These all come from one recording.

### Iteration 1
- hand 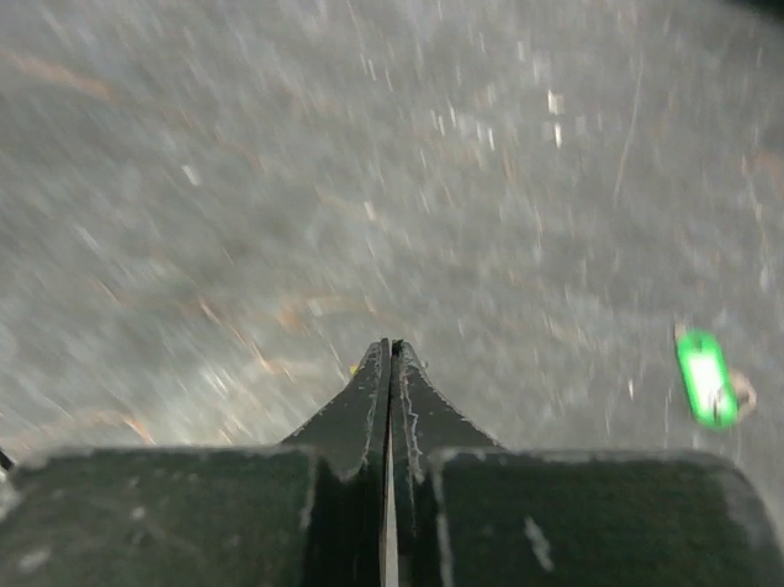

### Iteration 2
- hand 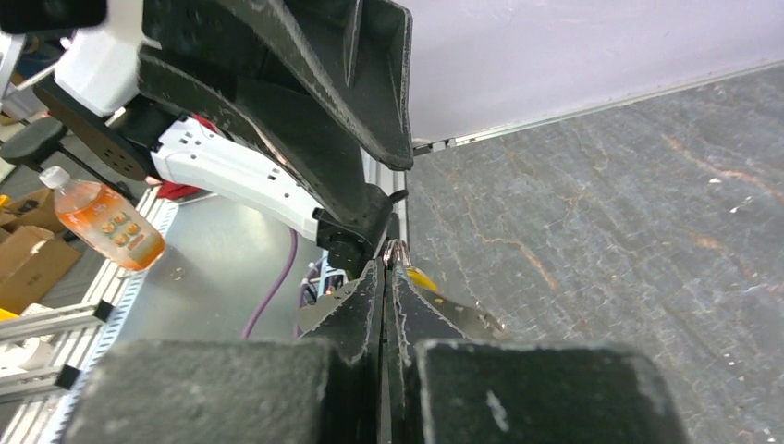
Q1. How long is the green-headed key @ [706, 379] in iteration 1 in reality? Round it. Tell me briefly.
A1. At full length, the green-headed key @ [706, 379] in iteration 1 measures close to 2 inches.

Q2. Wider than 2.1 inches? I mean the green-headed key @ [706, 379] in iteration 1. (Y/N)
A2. N

